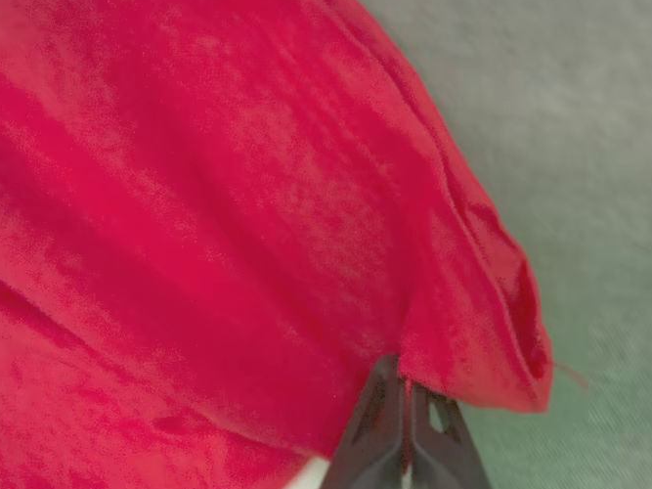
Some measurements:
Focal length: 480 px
The z-distance from the camera to point (x=364, y=316) is 11.2 cm.
The depth at point (x=647, y=433) is 10.5 cm.
The straight-line distance between point (x=395, y=161) and point (x=118, y=265) is 7.4 cm.
